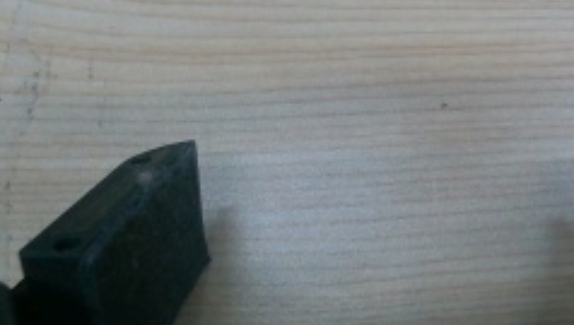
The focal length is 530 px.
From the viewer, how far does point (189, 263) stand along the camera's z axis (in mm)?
87

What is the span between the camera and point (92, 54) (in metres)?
0.13

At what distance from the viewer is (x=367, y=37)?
0.405 feet

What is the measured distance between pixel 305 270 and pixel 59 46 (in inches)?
3.22

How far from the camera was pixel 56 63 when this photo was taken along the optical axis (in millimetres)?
131

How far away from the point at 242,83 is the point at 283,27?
0.02 metres

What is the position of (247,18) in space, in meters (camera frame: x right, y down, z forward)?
(-0.009, -0.035, 0.130)

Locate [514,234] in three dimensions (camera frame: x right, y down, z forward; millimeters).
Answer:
(45, 14, 99)

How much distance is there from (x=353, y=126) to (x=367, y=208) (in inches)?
0.75

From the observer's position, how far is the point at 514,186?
0.339 ft

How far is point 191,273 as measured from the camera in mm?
89

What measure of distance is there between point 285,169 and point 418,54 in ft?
0.14

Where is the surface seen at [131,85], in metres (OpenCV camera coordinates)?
(-0.035, -0.018, 0.126)

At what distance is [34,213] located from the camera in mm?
116

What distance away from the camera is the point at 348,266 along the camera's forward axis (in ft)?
0.33

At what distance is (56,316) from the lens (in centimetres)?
6.5

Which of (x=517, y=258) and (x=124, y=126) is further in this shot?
(x=124, y=126)

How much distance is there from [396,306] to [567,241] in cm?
3.6

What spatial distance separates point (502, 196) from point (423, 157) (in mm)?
18

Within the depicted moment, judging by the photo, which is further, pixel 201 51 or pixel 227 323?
pixel 201 51

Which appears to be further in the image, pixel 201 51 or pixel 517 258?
pixel 201 51
